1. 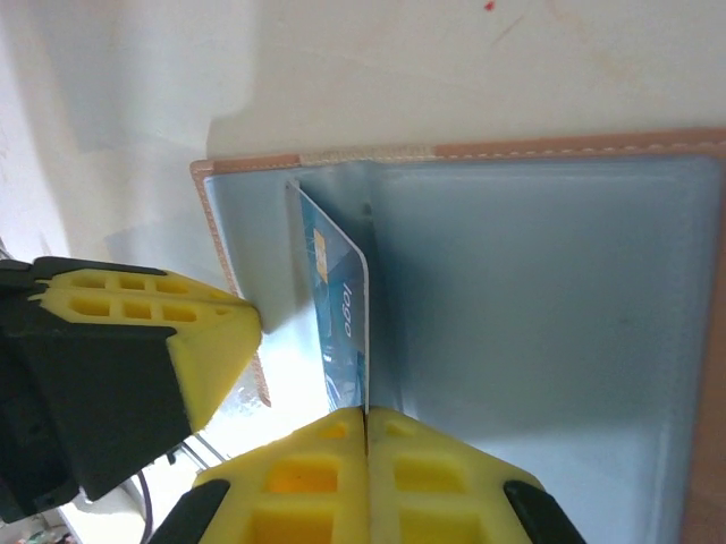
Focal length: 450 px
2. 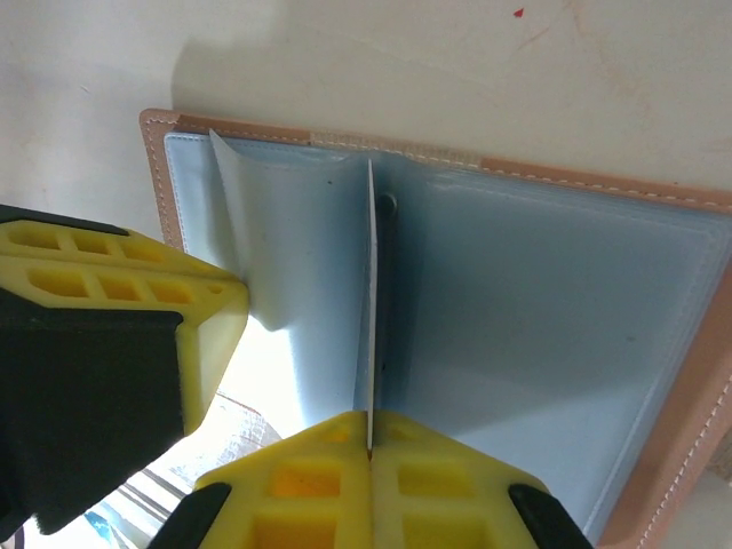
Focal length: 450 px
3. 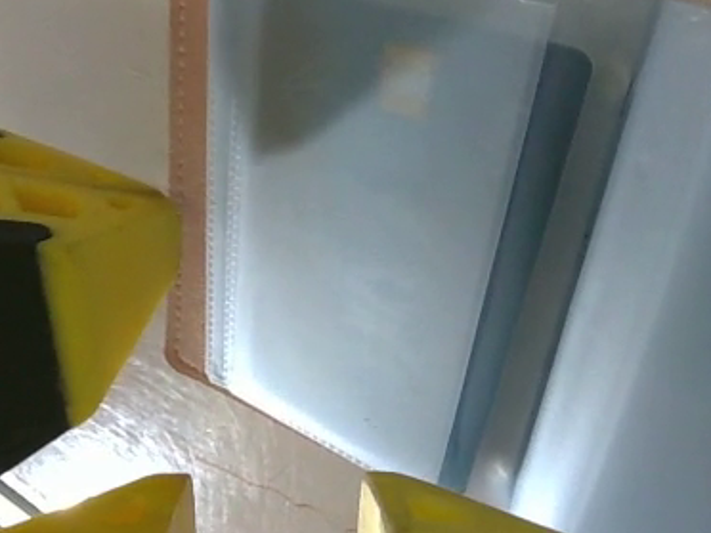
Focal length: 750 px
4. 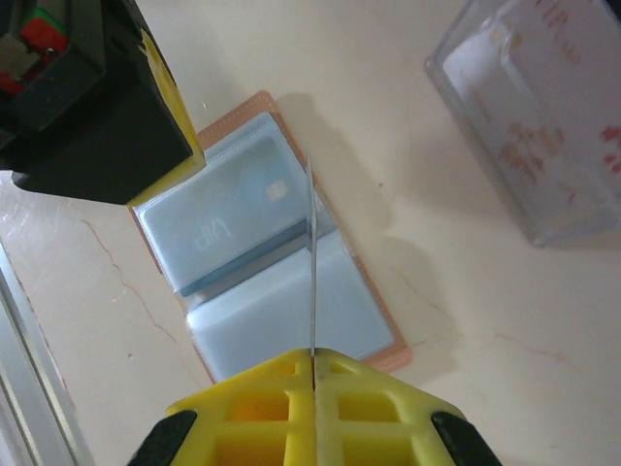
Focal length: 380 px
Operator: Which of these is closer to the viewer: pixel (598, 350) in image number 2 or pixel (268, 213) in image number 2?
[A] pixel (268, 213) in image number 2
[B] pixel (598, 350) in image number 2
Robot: [B]
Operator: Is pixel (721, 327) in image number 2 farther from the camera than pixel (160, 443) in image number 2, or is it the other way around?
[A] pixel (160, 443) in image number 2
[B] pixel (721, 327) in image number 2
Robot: [A]
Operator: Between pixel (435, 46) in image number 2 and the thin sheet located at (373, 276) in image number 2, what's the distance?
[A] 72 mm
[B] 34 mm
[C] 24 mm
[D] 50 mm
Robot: [D]
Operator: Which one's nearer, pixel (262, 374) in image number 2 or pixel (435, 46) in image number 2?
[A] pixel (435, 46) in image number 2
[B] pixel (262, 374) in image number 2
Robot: [A]
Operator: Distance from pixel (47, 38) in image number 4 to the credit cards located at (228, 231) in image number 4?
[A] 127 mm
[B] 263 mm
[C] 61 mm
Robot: [A]
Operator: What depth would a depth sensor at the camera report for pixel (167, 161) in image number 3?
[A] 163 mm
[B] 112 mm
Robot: [A]
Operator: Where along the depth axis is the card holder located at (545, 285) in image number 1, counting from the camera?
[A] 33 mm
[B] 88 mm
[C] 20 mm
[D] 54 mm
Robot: [B]
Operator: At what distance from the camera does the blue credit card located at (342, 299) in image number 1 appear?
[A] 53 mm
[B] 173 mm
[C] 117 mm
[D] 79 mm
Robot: [C]
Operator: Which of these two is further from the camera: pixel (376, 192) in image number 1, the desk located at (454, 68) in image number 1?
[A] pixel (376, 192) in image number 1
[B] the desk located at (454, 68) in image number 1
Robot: [A]
